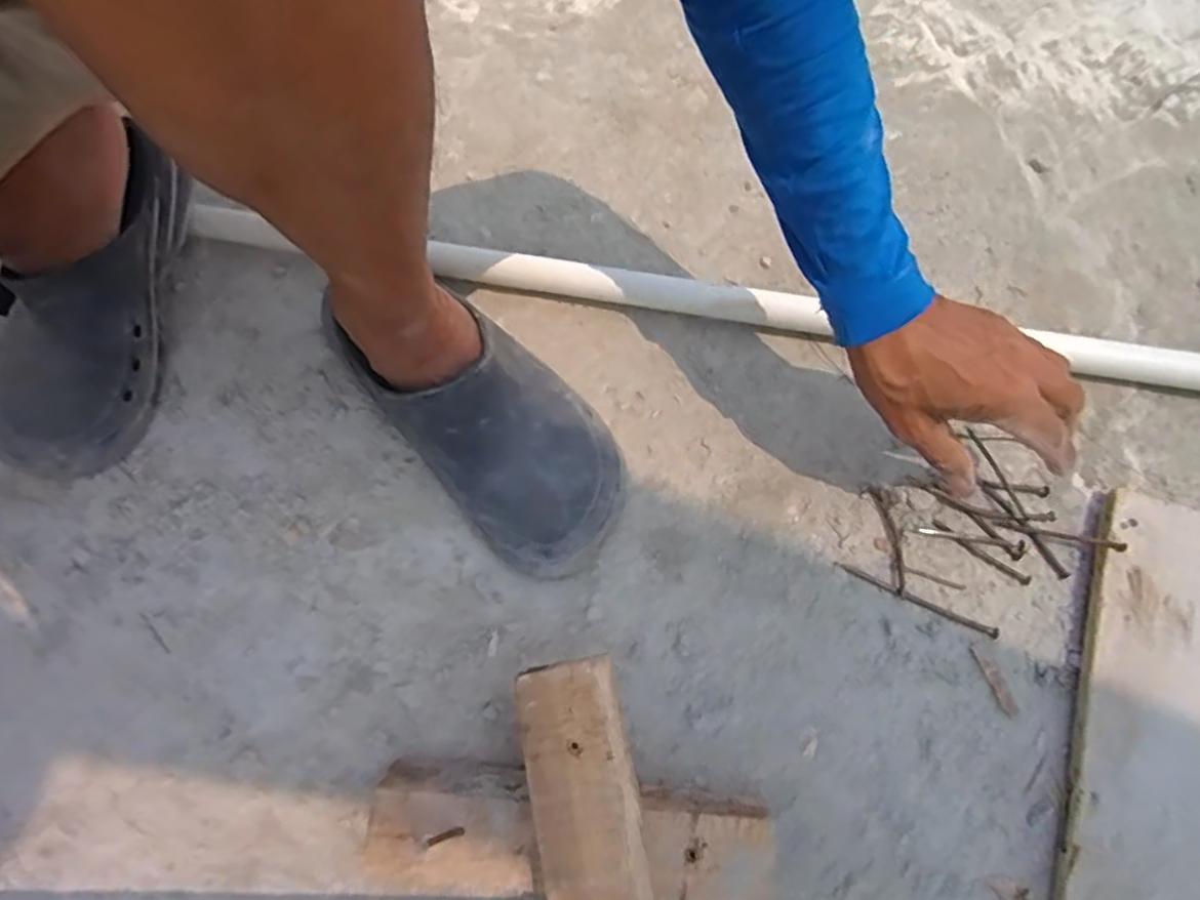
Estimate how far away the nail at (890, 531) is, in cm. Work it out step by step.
Edges: (869, 485), (902, 595)
True span ≈ 7.8 cm
Span in pixels = √((902 − 869)² + (595 − 485)²) = 115 px
Focal length ≈ 710 px
Distance = focal length × true span ÷ span in pixels = 710 × 7.8 ÷ 115 = 48.2 cm
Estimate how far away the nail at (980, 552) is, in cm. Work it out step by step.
Edges: (933, 521), (1030, 580)
True span ≈ 7.6 cm
Span in pixels = √((1030 − 933)² + (580 − 521)²) = 114 px
Distance = focal length × true span ÷ span in pixels = 710 × 7.6 ÷ 114 = 47.3 cm
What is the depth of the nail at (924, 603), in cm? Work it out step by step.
Edges: (834, 564), (999, 635)
True span ≈ 11.8 cm
Span in pixels = √((999 − 834)² + (635 − 564)²) = 180 px
Distance = focal length × true span ÷ span in pixels = 710 × 11.8 ÷ 180 = 46.5 cm
